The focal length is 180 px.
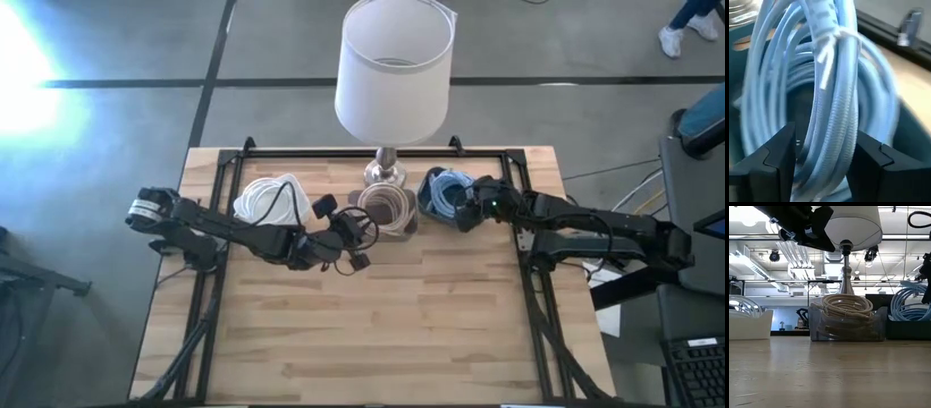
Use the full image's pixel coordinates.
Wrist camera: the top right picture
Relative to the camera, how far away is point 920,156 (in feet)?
0.531

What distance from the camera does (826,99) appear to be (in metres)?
0.074

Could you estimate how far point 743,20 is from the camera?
23.0 cm

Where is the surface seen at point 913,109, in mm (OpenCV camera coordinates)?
(106, 10, 252)

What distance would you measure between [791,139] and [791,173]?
1.7 cm

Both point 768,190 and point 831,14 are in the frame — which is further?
point 831,14

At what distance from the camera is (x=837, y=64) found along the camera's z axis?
74 mm

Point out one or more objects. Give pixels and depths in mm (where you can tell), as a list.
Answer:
- light blue coil [827,112]: 75 mm
- white tie [832,41]

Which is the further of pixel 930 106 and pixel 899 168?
pixel 930 106

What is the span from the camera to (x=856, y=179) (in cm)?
8.6

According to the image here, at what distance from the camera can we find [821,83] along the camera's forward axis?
0.073 metres

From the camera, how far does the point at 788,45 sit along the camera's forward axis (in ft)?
0.433

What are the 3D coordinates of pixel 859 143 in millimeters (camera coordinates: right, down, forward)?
(12, 19, 82)

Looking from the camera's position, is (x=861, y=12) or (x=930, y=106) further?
(x=861, y=12)

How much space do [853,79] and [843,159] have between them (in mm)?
34

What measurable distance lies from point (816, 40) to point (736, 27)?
0.429ft

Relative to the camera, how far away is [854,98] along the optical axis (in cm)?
7.6

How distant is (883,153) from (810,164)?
0.101 feet
